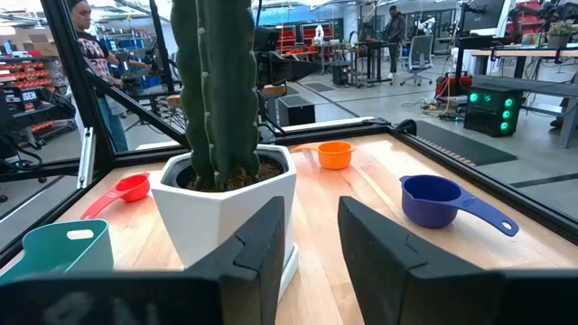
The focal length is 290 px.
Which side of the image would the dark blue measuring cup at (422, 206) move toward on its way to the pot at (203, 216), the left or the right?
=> Left
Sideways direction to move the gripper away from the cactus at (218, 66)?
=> Right
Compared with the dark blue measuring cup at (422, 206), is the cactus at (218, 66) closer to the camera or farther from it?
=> Closer
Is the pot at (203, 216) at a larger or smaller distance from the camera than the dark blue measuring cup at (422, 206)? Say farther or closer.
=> Closer
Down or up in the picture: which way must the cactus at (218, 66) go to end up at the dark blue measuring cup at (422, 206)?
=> Down
